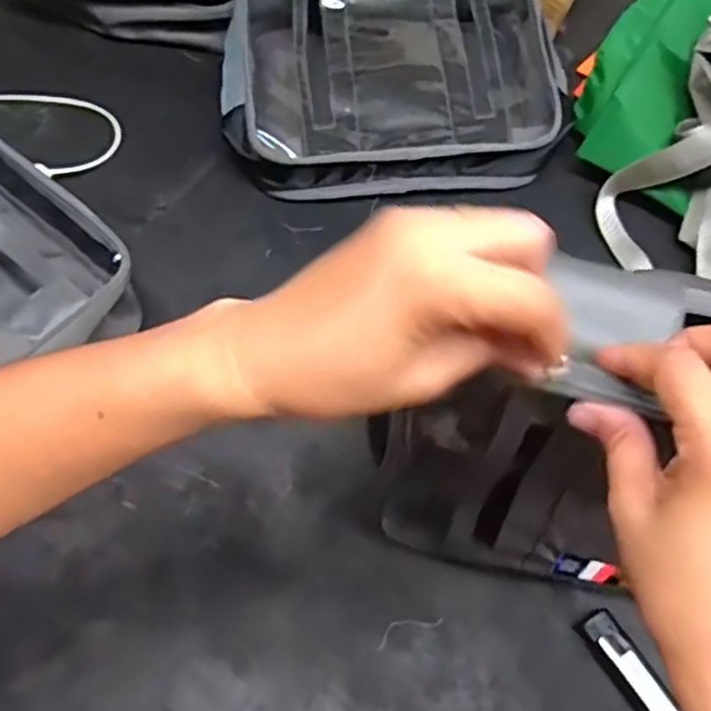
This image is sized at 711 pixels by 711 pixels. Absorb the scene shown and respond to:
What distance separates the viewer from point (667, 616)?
0.243m

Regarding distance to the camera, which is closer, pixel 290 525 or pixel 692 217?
pixel 290 525

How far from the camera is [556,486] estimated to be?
36.7 centimetres

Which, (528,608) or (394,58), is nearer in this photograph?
(528,608)

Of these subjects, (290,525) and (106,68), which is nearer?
(290,525)

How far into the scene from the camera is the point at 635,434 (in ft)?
0.917

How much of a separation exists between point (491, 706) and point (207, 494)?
0.744 feet

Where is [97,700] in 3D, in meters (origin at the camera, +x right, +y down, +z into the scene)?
(-0.155, 0.207, 0.426)

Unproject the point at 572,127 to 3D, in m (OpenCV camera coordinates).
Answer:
(0.194, -0.203, 0.611)

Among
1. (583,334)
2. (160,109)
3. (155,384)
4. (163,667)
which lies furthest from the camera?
(160,109)

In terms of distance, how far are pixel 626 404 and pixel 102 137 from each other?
0.546 meters

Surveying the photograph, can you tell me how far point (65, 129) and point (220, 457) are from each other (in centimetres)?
36.2

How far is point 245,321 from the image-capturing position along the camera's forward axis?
256 mm

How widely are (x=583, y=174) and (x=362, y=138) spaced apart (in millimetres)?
201

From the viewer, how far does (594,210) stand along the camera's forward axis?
602mm

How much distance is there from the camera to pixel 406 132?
58.9 centimetres

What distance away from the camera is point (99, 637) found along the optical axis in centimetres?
44.2

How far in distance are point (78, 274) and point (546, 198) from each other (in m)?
0.408

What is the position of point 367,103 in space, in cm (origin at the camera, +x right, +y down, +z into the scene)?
(1.0, -21.7, 59.4)

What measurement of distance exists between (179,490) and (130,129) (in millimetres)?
359

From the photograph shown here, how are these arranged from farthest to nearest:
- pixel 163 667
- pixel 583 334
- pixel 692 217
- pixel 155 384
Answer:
pixel 692 217 > pixel 163 667 > pixel 583 334 > pixel 155 384

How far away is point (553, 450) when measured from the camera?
344mm

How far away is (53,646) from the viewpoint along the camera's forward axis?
1.433 feet
